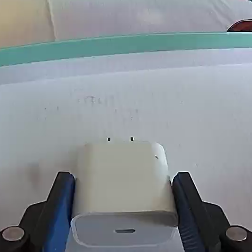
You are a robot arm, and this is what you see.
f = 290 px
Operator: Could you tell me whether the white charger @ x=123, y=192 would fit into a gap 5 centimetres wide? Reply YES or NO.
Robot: YES.
